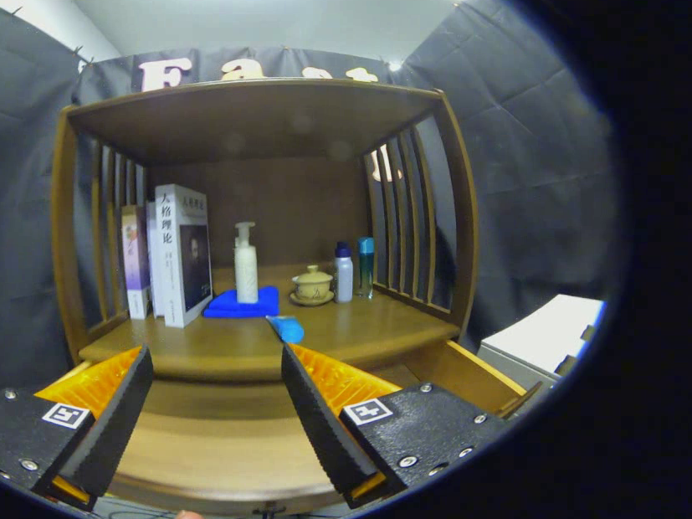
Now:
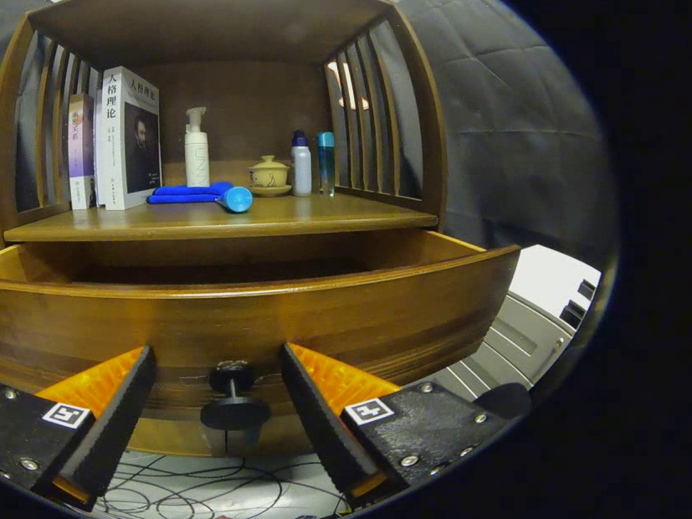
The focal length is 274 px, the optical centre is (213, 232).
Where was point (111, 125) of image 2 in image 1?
[169, 250]
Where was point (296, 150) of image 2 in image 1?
[339, 261]
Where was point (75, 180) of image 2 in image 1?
[133, 293]
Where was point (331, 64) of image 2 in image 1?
[372, 159]
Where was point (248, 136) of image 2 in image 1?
[291, 237]
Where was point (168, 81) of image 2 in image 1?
[213, 182]
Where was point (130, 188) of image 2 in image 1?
[187, 307]
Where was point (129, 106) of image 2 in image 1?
[183, 227]
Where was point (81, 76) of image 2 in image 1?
[129, 178]
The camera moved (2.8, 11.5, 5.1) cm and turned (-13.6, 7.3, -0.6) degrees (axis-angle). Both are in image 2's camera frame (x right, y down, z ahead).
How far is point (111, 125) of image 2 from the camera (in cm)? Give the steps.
In image 1: (169, 250)
Lens distortion: too large to triangulate
Depth ≈ 36.8 cm
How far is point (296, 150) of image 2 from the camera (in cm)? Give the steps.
In image 1: (339, 261)
Lens distortion: too large to triangulate
Depth ≈ 46.0 cm
